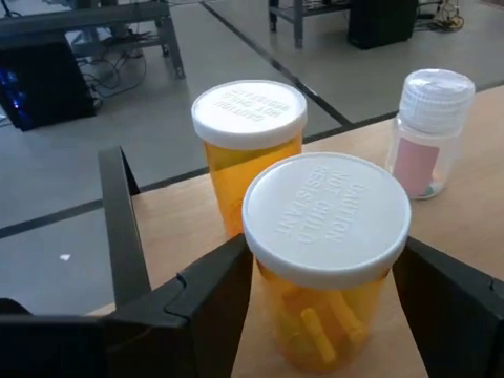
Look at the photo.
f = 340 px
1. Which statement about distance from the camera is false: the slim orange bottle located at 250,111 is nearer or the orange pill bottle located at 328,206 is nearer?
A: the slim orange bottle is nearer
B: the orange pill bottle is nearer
A
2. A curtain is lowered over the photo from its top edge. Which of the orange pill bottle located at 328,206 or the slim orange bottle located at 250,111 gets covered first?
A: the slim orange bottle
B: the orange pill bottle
A
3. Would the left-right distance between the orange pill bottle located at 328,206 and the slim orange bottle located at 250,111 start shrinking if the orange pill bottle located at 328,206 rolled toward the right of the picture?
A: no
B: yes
A
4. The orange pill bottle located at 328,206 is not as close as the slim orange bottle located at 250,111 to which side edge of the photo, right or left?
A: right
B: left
B
